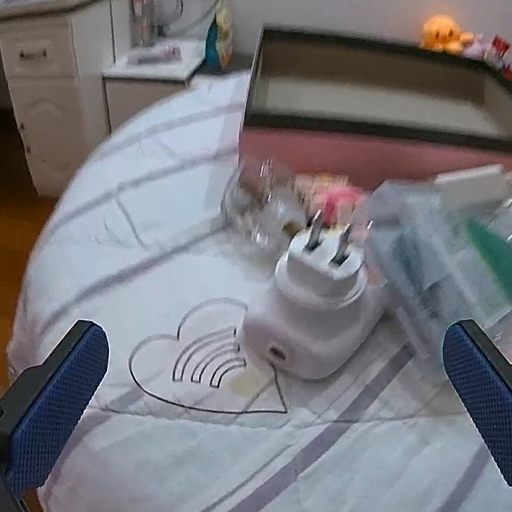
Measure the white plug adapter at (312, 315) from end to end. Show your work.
Physical size ≈ 6.0 cm
Opposite edges: (279, 369), (355, 246)
Size in pixels = √((355 - 279)² + (369 - 246)²) = 145 px
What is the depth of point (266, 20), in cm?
139.7
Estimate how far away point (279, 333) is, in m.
0.155
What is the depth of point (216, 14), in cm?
125.4
